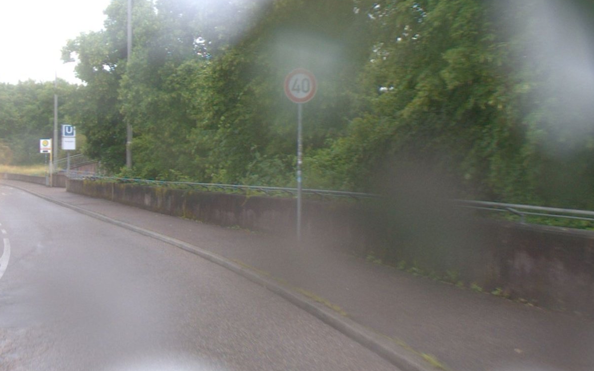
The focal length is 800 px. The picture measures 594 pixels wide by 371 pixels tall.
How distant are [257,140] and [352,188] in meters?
6.98

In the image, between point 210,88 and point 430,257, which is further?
point 210,88

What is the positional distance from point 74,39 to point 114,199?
9.56 metres

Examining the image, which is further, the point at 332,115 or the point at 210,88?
the point at 210,88

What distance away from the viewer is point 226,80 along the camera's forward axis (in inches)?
853

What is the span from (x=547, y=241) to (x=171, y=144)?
2142cm

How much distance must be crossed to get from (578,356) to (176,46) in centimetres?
2391

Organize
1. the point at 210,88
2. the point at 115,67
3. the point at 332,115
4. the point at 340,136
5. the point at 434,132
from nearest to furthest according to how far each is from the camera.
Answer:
the point at 434,132
the point at 340,136
the point at 332,115
the point at 210,88
the point at 115,67

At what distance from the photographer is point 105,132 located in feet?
126

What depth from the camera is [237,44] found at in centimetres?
2102

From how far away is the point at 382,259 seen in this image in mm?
12237

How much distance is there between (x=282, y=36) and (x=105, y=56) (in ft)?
59.0

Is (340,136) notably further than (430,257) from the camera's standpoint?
Yes

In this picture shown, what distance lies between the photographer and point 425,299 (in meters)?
9.34

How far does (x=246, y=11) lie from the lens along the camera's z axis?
786 inches

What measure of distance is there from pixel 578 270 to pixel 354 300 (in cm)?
256

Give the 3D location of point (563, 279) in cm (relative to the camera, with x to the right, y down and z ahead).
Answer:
(264, 89, 825)

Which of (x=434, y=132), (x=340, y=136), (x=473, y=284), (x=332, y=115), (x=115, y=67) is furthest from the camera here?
(x=115, y=67)

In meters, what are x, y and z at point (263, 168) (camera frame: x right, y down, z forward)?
(-0.77, -0.38, 18.59)

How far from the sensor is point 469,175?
506 inches

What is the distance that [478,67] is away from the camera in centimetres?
1085

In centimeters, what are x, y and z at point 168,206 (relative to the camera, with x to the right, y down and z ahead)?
(-401, 64, 2498)

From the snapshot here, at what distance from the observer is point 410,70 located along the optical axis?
13226 millimetres
